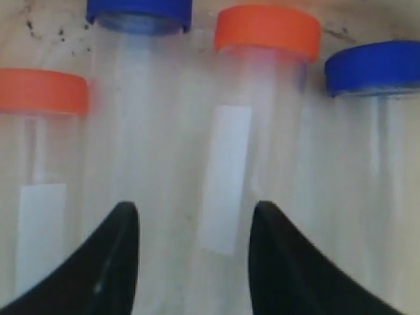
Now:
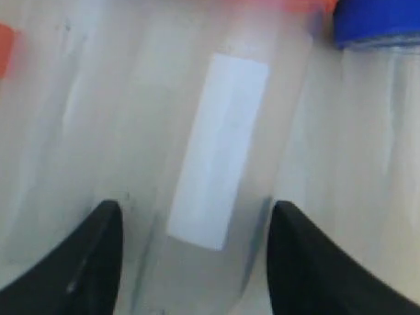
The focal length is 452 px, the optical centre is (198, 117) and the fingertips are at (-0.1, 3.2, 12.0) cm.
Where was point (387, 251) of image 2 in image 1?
[376, 257]
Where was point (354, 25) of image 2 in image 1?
[339, 79]
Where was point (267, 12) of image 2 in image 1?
[263, 72]
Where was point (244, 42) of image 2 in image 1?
[246, 94]
